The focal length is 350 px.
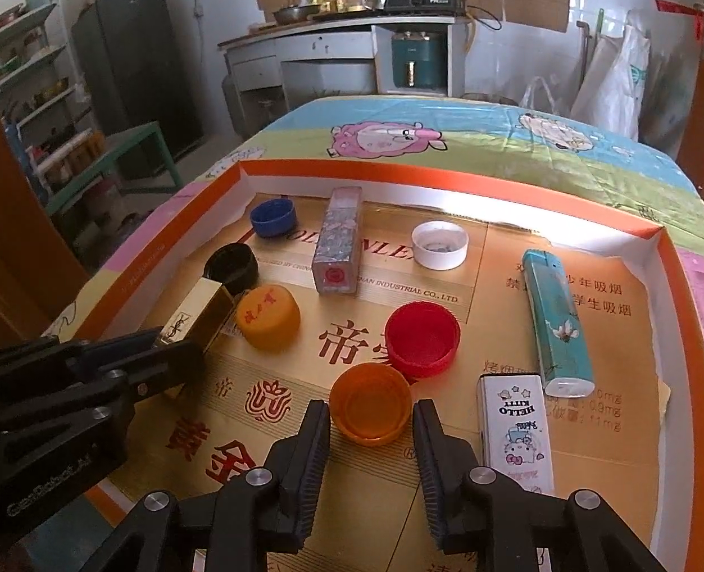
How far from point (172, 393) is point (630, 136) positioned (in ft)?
4.468

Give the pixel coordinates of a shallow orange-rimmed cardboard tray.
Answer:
[678,273]

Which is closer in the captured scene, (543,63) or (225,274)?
(225,274)

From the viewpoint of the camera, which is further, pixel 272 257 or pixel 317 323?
pixel 272 257

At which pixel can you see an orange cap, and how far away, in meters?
(370, 408), 0.122 meters

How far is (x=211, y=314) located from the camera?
0.161 metres

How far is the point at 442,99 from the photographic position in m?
0.412

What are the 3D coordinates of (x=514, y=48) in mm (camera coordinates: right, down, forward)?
(788, -1243, 1316)

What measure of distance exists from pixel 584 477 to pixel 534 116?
0.413 m

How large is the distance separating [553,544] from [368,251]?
16.6 cm

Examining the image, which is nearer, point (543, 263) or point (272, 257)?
point (543, 263)

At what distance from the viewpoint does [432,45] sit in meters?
1.235

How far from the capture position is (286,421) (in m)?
0.130

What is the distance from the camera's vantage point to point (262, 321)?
0.493 ft

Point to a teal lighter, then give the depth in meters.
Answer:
(557,323), 0.129 meters

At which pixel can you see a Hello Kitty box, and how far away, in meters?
(521,430), 0.101 meters

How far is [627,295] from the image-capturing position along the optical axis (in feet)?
0.479

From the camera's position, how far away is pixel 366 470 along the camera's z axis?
0.113m

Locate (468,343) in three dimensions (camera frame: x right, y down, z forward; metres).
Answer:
(0.050, 0.024, 0.143)

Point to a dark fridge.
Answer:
(133, 65)

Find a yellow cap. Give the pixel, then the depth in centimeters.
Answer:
[268, 317], 15.1 centimeters

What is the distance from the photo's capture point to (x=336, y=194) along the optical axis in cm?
21.0

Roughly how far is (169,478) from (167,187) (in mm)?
1697
